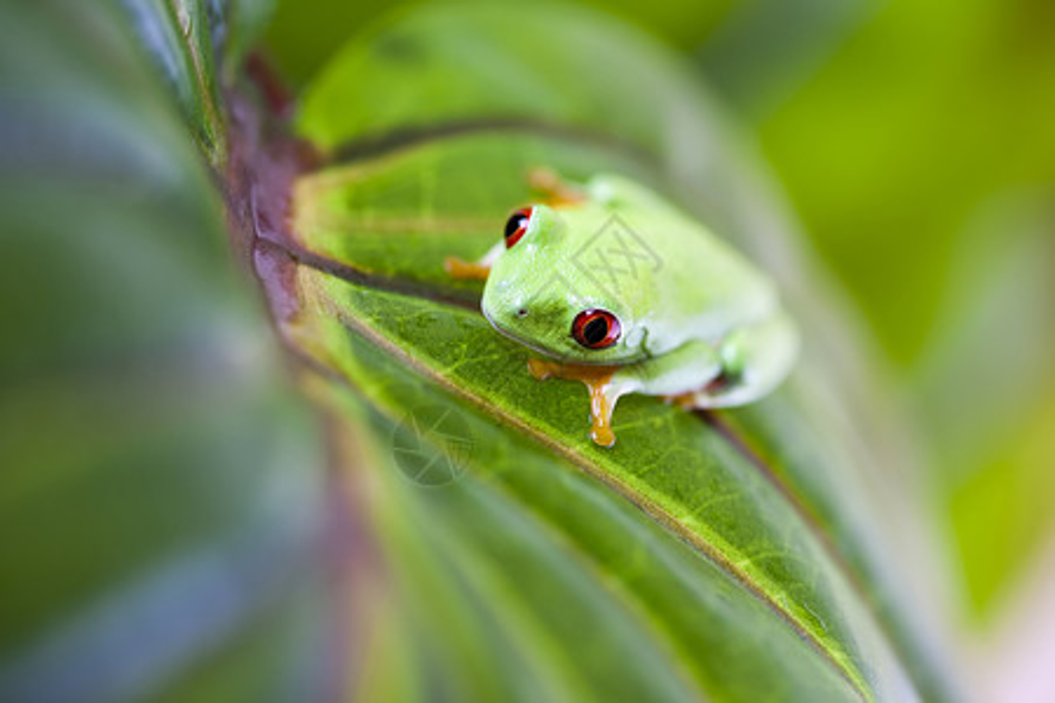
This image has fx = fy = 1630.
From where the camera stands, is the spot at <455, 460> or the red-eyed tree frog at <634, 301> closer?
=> spot at <455, 460>
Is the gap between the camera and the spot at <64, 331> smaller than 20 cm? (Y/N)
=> Y
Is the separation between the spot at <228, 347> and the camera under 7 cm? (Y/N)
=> N
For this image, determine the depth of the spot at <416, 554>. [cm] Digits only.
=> 14.9
